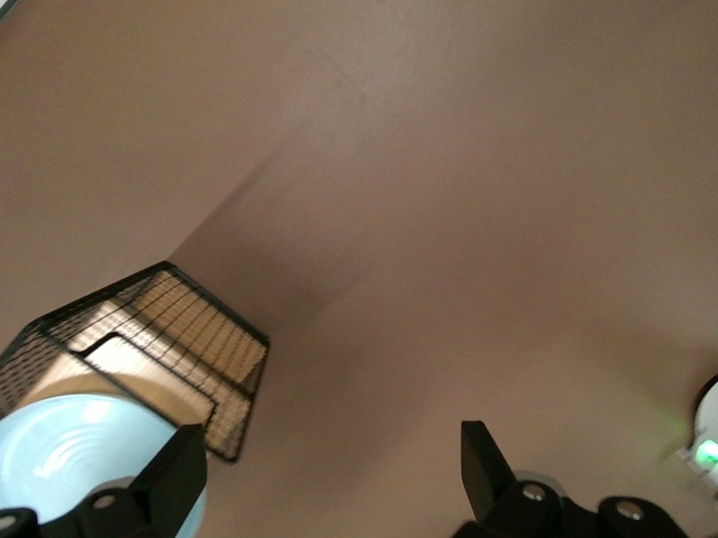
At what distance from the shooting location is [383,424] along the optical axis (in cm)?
57.8

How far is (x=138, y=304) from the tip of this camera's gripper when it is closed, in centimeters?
29.9

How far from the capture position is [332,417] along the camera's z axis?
56.7cm

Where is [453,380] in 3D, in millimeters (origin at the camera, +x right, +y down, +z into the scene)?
(122, 146, 575)

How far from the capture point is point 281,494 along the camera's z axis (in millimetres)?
582

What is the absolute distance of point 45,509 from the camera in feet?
1.20

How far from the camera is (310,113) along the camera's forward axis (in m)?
0.49

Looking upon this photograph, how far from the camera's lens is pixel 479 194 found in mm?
527

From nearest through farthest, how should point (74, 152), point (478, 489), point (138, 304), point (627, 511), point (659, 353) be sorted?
1. point (627, 511)
2. point (478, 489)
3. point (138, 304)
4. point (74, 152)
5. point (659, 353)

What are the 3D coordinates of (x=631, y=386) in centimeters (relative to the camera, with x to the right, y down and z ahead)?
(38.0, 16.3, 60.7)

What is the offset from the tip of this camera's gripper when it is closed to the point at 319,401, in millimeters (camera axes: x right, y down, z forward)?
(-44, 110, 397)

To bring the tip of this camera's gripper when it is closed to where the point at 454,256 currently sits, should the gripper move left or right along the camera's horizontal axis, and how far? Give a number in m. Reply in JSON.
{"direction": "right", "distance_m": 0.126}

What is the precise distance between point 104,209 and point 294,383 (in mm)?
303

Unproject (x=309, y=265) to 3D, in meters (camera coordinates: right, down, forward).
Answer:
(-0.063, -0.007, 0.524)

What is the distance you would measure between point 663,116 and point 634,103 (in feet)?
0.14

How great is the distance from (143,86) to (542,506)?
0.52 m

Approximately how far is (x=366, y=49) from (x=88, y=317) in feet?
1.26

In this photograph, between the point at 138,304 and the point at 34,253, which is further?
the point at 34,253

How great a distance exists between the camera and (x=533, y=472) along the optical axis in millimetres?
618

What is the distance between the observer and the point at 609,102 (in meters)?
0.52

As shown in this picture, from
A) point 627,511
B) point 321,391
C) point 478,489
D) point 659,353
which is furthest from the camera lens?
point 659,353

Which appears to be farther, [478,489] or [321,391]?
[321,391]

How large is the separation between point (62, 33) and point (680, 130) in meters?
0.72

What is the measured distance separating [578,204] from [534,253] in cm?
8.2

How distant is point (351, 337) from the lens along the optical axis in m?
0.55

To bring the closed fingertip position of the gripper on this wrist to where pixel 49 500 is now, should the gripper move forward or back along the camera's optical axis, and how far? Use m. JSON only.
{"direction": "forward", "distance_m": 0.203}
